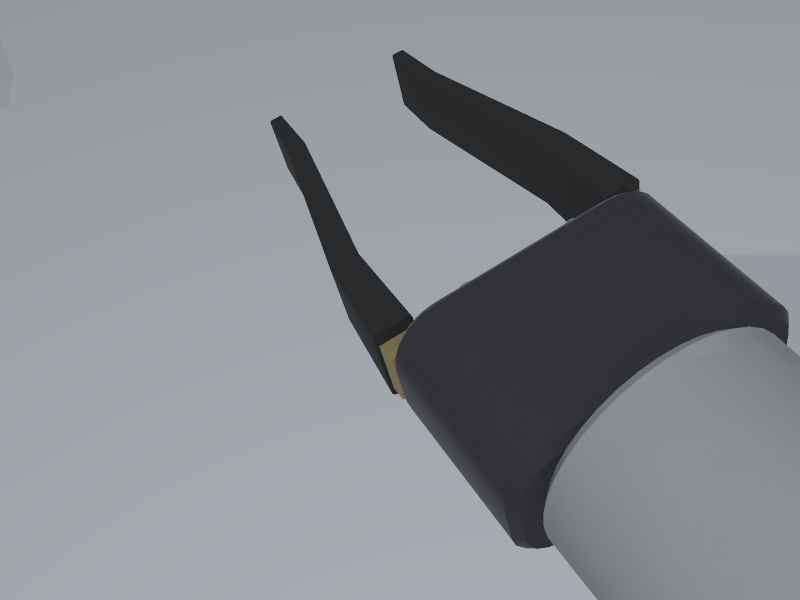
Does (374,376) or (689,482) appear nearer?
(689,482)

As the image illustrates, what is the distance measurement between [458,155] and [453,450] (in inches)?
15.84

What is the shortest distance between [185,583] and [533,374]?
11.85 inches

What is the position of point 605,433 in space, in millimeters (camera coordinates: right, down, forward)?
(44, 29, 223)

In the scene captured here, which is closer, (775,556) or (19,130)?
(775,556)

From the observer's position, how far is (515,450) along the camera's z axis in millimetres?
235

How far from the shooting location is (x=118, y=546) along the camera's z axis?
49.8cm

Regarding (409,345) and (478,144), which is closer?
(409,345)

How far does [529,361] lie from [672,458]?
46 millimetres

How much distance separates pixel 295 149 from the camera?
0.330m

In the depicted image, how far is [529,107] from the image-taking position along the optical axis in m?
0.664

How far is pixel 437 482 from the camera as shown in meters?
0.518

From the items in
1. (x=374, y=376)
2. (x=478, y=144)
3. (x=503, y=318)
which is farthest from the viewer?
(x=374, y=376)

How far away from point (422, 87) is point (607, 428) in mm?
158

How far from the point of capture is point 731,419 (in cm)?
21.2

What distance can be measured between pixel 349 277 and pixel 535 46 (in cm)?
45.2

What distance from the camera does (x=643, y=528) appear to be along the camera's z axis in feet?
0.699

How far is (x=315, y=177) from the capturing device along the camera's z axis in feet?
1.047

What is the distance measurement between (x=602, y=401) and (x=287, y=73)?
49.1cm

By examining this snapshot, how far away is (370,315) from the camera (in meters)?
0.278

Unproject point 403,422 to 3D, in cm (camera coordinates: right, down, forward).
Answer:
(0.2, 6.4, 53.7)

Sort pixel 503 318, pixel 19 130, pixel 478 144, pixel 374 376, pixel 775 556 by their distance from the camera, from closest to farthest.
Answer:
pixel 775 556 → pixel 503 318 → pixel 478 144 → pixel 374 376 → pixel 19 130

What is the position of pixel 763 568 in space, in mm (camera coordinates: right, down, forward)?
(69, 51, 196)
